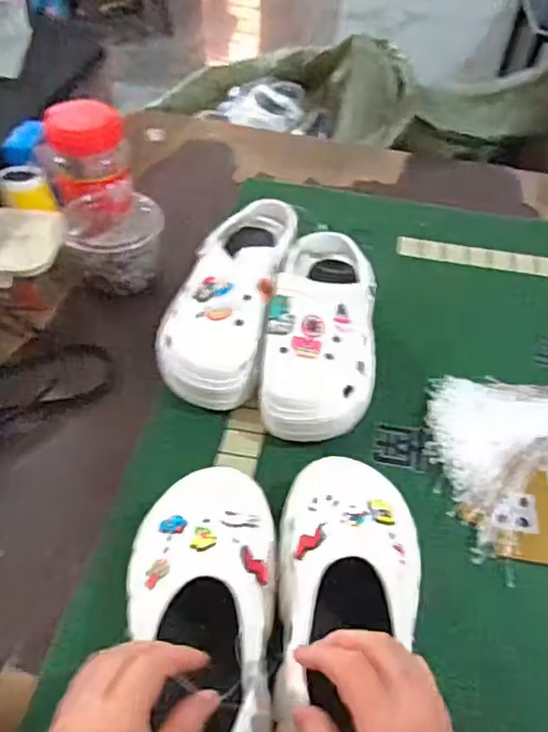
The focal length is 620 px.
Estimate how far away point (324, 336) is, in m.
0.601
